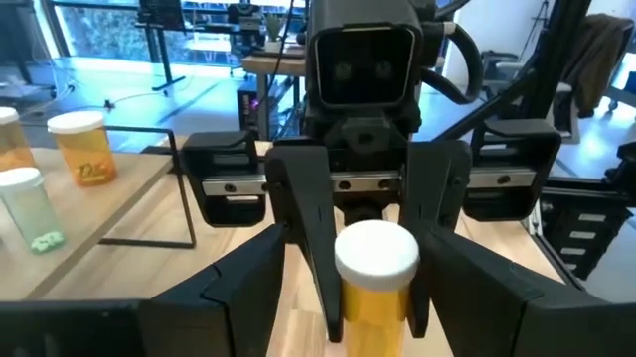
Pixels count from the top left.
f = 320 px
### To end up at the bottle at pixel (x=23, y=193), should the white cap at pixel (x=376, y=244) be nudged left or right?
left

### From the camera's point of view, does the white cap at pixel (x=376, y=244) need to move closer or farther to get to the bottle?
farther

